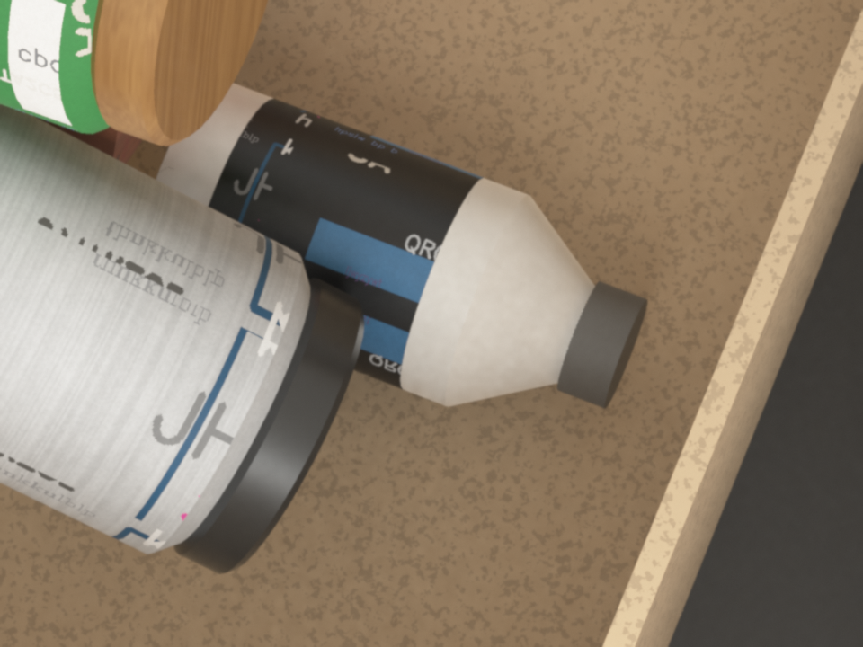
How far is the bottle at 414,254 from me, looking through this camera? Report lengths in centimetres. The camera is 73.5 cm from the bottle at 414,254.
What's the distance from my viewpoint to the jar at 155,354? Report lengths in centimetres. Around 67.2 cm.
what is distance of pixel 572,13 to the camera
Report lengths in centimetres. Roughly 81.8 cm.
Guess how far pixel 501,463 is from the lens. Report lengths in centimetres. I'd say 77.7 cm.
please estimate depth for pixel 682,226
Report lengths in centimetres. Close to 79.7 cm.
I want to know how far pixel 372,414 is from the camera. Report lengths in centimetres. Somewhere near 78.2 cm.
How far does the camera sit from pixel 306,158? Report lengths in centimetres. Maybe 74.5 cm.
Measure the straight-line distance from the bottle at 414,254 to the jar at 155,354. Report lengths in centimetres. It's about 8.9 cm.
